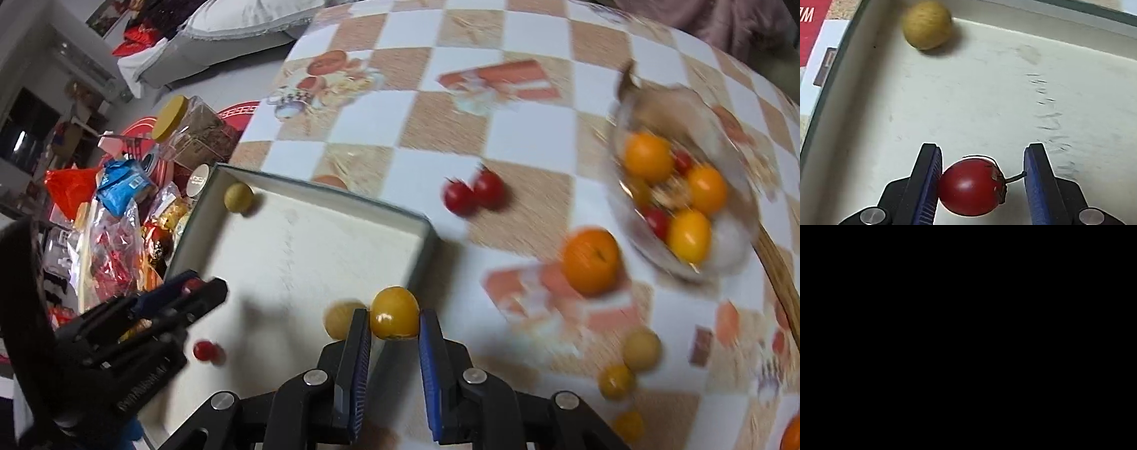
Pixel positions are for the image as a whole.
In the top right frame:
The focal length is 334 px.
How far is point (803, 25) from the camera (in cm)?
40.6
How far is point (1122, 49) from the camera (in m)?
0.190
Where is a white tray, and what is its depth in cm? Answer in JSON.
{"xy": [1034, 1], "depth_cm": 17.3}
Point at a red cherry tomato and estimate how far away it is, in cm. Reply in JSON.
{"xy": [969, 186], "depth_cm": 10.6}
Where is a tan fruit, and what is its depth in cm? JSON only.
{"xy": [927, 24], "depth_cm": 16.9}
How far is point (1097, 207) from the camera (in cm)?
15.5
